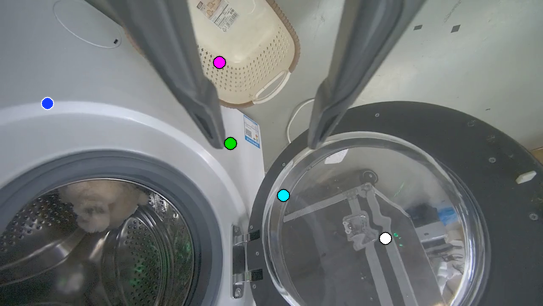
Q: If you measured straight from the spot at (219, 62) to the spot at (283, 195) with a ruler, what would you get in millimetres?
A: 390
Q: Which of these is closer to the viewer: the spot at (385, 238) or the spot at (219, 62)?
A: spot at (385, 238)
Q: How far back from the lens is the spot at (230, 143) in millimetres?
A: 572
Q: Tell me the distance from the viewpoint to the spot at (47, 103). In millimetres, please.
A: 277
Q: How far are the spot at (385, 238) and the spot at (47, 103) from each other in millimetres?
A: 528
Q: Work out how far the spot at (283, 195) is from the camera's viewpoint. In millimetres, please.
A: 427
